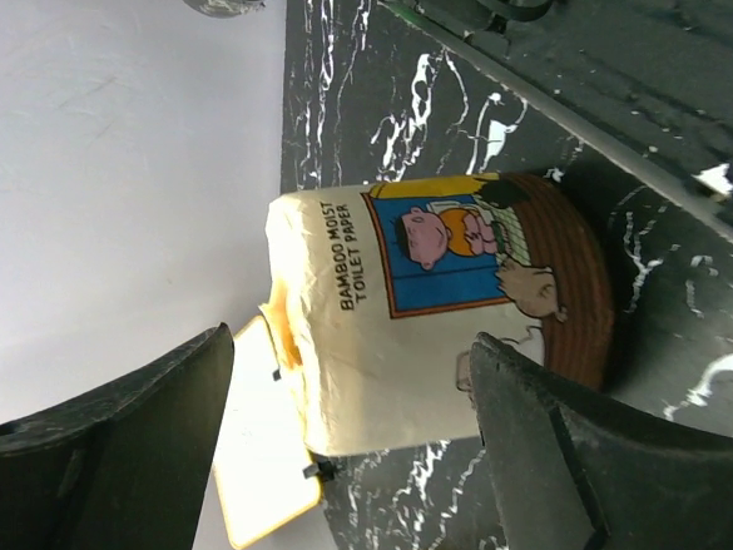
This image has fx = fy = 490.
The image puts pixel column 166, row 280 at a depth of 71.6 cm.
Of pixel column 704, row 145 and pixel column 23, row 312, the camera is closer to pixel column 704, row 145.
The distance from the camera to pixel column 663, row 88 is 17.8 cm.
A straight line from pixel column 663, row 88 to pixel column 166, row 280 would be 67.7 cm long.
